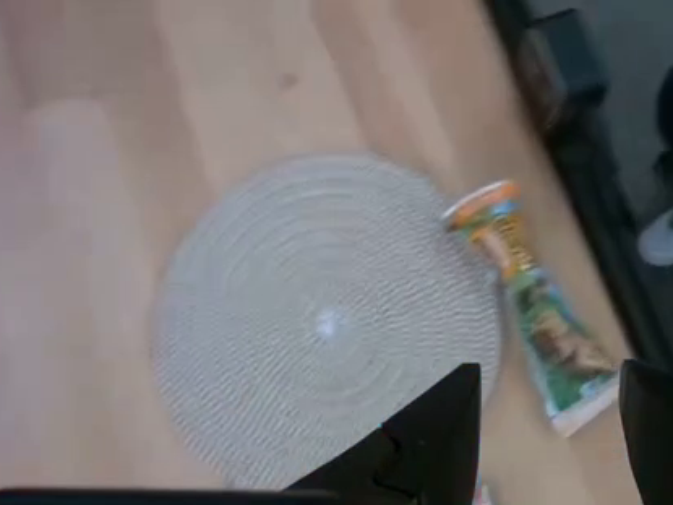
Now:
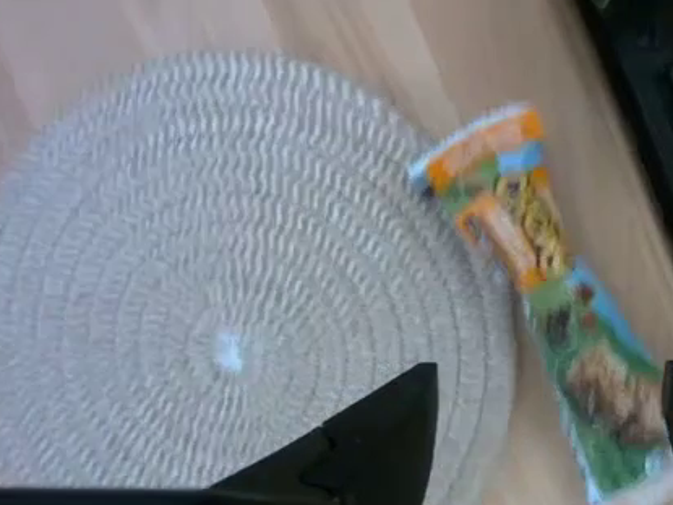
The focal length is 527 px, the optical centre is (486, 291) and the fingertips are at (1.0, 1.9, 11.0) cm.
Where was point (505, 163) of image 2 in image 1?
[496, 210]
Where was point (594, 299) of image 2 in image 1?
[546, 286]
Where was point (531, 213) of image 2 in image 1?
[511, 235]
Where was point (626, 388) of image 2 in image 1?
[566, 340]
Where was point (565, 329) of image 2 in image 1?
[529, 301]
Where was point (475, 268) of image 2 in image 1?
[478, 270]
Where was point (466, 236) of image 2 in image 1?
[474, 250]
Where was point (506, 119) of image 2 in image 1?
[497, 187]
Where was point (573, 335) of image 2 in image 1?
[534, 305]
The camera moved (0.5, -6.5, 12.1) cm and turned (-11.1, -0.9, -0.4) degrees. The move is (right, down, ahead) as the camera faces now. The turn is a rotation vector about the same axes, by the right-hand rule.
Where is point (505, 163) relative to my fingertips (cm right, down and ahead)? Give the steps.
In image 1: (496, 210)
Lens distortion: small
With the camera's turn undone = (496, 210) rotated by (11.1, 0.9, 0.4) degrees = (506, 101)
Disparity in y = 101 − 163 = -62 px
Pixels from centre = 101 − 291 = -190 px
Depth = (focal length × move down − pixels from centre × move ahead) ÷ disparity = (527 × (-6.5) − (-190) × 12.1) ÷ (-62) = (-3425.5 − (-2299)) ÷ (-62) = -1126.5 ÷ (-62) = 18.2 cm
Right of the camera = (x − centre x) × depth ÷ focal length = (505 − 486) × 18.2 ÷ 527 = 0.7 cm
Down from the camera = (y − centre y) × depth ÷ focal length = (163 − 291) × 18.2 ÷ 527 = -4.4 cm
Offset = (right, down, depth) − fingertips = (0.7, -4.4, 18.2) − (1.0, 1.9, 11.0) = (-0.3, -6.3, 7.2) cm
Would the fingertips close on that exact spot? no
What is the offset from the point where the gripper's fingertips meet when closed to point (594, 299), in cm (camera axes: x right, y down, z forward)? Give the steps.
In image 1: (546, 286)
Lens distortion: small
With the camera's turn undone = (546, 286) rotated by (11.1, 0.9, 0.4) degrees = (556, 183)
Disparity in y = 183 − 299 = -116 px
Pixels from centre = 183 − 291 = -108 px
Depth = (focal length × move down − pixels from centre × move ahead) ÷ disparity = (527 × (-6.5) − (-108) × 12.1) ÷ (-116) = (-3425.5 − (-1306.8)) ÷ (-116) = -2118.7 ÷ (-116) = 18.3 cm
Right of the camera = (x − centre x) × depth ÷ focal length = (594 − 486) × 18.3 ÷ 527 = 3.8 cm
Down from the camera = (y − centre y) × depth ÷ focal length = (299 − 291) × 18.3 ÷ 527 = 0.3 cm
Offset = (right, down, depth) − fingertips = (3.8, 0.3, 18.3) − (1.0, 1.9, 11.0) = (2.8, -1.6, 7.3) cm
Would the fingertips close on that exact spot? no
